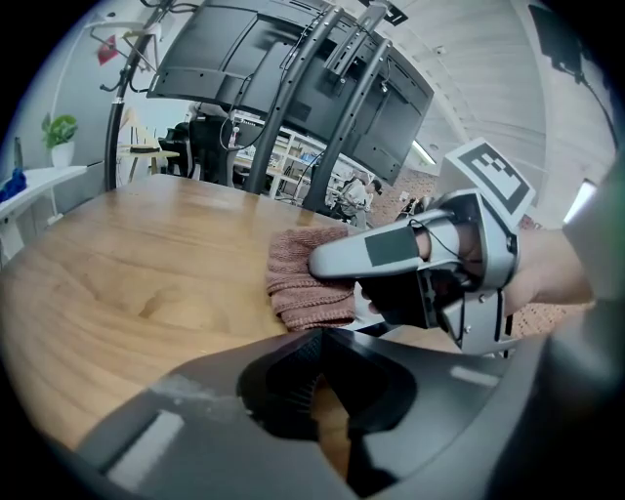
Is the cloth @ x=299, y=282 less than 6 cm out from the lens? No
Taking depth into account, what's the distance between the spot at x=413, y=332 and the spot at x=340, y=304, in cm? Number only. 15.1
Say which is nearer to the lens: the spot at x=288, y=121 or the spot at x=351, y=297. spot at x=351, y=297
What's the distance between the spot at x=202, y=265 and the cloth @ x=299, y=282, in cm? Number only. 11.1
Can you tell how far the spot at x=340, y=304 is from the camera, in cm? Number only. 10.9
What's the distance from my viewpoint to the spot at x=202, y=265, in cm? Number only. 13.5
